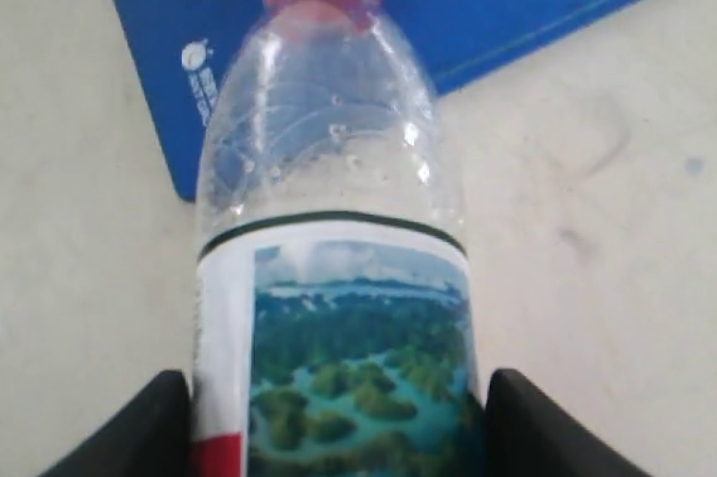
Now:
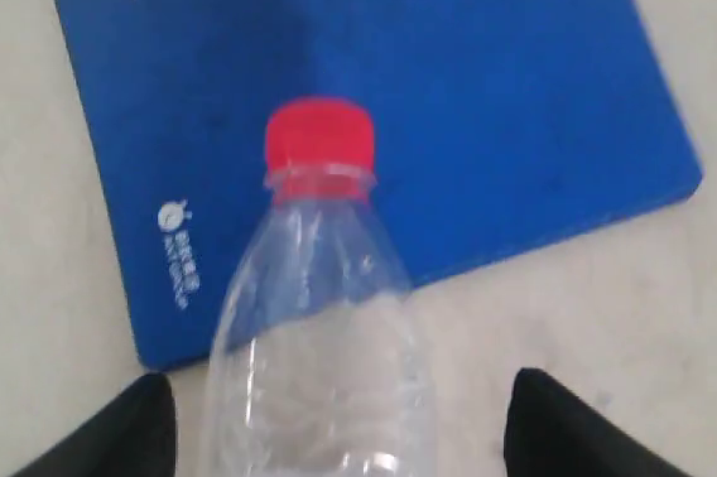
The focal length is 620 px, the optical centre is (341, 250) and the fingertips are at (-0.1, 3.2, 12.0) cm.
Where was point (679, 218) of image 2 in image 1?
out of view
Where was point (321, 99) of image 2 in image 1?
out of view
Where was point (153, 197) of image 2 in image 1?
[176, 41]
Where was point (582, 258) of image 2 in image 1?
[652, 22]
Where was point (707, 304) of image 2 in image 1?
out of view
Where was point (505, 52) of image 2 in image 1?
out of view
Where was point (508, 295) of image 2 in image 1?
[568, 73]
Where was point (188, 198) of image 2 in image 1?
[209, 37]
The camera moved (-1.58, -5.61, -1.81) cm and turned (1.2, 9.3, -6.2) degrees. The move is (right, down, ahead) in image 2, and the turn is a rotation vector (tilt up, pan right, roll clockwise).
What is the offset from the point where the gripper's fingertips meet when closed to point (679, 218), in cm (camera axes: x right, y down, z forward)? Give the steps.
Same point in image 1: out of view, so can't triangulate
Estimated depth ≈ 20.1 cm
Right of the camera ≈ 10.8 cm
Down from the camera ≈ -1.0 cm
Offset = (right, down, depth) - fingertips = (10.8, -1.0, 20.1) - (-0.1, 3.2, 12.0) = (10.9, -4.2, 8.1) cm
Would closing now pinch that exact spot? no
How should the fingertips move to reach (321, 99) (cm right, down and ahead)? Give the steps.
Same point in image 1: out of view, so can't triangulate
Estimated depth ≈ 21.5 cm
Right of the camera = (x - centre x) · depth / focal length = (321 - 341) · 21.5 / 620 = -0.7 cm
Down from the camera = (y - centre y) · depth / focal length = (99 - 250) · 21.5 / 620 = -5.2 cm
Offset = (right, down, depth) - fingertips = (-0.7, -5.2, 21.5) - (-0.1, 3.2, 12.0) = (-0.6, -8.4, 9.5) cm
Would closing now pinch that exact spot? no
